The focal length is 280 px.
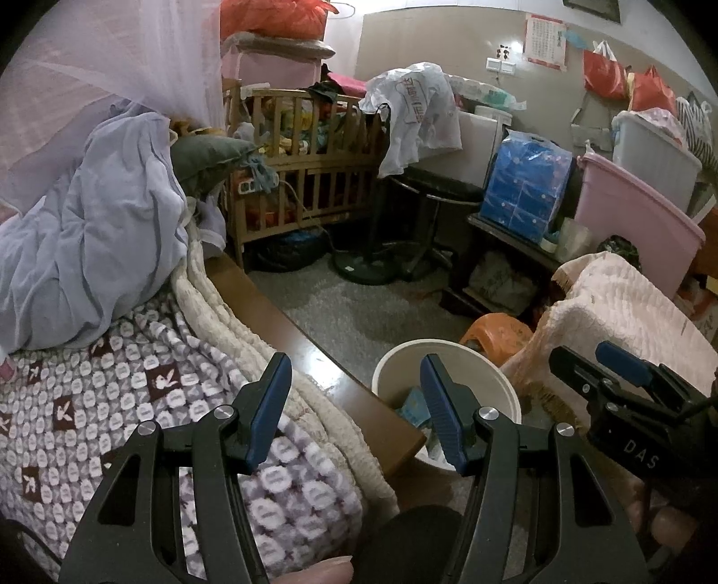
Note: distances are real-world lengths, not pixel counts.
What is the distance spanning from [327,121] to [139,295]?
1033mm

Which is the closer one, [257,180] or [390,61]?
[257,180]

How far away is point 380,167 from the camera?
1.010 m

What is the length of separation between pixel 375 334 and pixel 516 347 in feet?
1.673

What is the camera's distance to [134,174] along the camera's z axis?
28.4cm

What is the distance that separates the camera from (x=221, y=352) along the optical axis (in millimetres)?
285

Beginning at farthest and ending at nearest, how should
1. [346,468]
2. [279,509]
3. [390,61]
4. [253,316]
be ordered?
[390,61]
[253,316]
[346,468]
[279,509]

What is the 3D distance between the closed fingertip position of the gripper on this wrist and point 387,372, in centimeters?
34.4

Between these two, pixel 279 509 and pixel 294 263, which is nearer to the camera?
pixel 279 509

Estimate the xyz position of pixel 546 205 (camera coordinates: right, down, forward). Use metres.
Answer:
(0.651, -0.301, 0.742)

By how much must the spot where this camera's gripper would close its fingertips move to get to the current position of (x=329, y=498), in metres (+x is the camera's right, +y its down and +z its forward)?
(-0.022, 0.138, 0.056)

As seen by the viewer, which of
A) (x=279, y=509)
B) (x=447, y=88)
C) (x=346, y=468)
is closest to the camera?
(x=279, y=509)

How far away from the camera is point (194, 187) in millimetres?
417

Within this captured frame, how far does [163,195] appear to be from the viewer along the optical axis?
0.304 meters

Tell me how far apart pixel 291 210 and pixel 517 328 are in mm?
1020

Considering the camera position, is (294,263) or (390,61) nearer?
(294,263)

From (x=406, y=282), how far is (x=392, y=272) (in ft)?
0.287

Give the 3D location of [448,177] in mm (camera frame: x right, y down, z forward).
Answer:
(417, -522, 1115)

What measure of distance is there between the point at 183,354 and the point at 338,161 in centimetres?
109.6

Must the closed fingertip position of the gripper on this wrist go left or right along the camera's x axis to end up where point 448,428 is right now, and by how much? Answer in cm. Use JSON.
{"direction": "right", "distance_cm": 3.2}

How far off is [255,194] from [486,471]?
1114 millimetres

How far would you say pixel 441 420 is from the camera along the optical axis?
0.092 m

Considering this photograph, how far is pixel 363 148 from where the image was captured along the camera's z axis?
1.202m

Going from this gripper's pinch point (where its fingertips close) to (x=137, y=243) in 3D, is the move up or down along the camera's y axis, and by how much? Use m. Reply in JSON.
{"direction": "up", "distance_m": 0.105}

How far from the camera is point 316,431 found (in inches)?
9.16

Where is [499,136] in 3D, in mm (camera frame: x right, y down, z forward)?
(620, -672, 928)

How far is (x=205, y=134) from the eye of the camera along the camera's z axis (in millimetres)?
435
